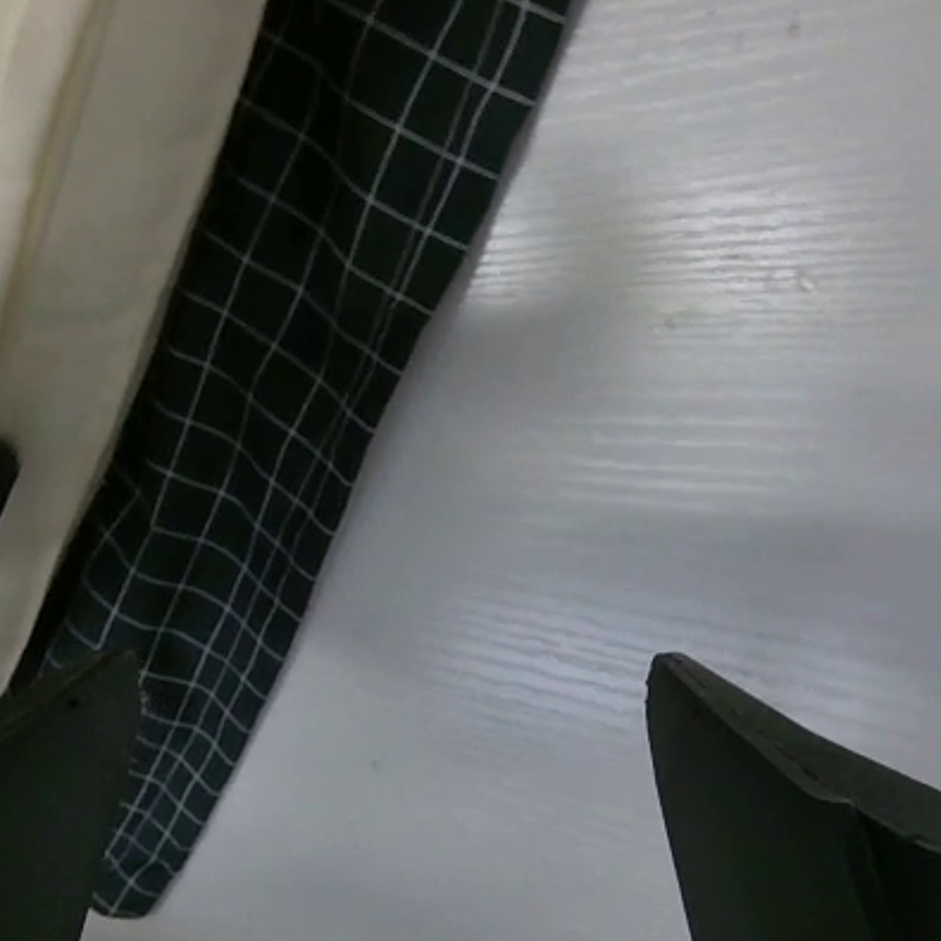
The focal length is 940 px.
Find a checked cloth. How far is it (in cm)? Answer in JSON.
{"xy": [287, 389], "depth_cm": 25.2}
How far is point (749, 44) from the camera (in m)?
0.18
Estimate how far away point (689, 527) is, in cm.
21.8
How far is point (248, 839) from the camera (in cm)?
33.2
